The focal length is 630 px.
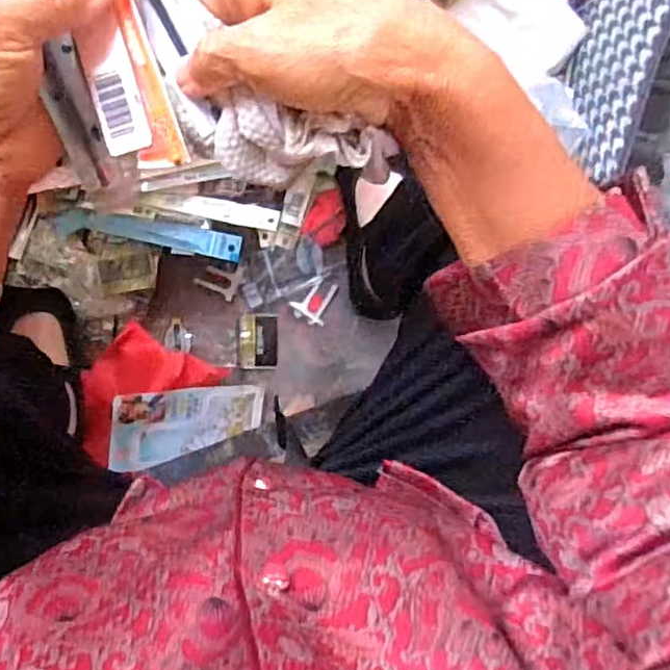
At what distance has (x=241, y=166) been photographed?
27.4 centimetres

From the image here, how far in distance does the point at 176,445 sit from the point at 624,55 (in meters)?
0.598

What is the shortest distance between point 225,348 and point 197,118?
0.485 metres

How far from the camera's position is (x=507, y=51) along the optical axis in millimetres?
754

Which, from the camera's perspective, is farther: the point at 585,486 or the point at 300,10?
the point at 585,486

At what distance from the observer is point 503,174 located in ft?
0.831

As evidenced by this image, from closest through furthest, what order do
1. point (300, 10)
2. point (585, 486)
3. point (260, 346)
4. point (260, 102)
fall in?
point (300, 10) < point (260, 102) < point (585, 486) < point (260, 346)

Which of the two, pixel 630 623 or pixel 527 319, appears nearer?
pixel 630 623

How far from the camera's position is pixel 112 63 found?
9.85 inches

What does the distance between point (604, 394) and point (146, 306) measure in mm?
529

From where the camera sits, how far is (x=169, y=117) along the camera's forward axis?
0.259 meters

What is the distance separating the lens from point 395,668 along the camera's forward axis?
0.666ft

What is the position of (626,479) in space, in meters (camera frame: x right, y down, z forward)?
(0.100, 0.051, 0.266)

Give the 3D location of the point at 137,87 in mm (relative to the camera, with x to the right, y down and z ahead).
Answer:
(-86, -106, 254)

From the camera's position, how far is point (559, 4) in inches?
29.34

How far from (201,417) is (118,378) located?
0.106 m

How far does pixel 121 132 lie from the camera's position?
0.260 meters

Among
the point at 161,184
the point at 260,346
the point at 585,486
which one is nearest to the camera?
the point at 585,486

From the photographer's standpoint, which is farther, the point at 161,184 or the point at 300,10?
the point at 161,184

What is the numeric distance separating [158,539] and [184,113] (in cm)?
18.5

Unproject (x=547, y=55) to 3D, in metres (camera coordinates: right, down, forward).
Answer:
(0.216, -0.309, 0.753)

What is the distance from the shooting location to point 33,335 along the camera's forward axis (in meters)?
0.615

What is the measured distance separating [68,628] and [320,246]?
58.6cm
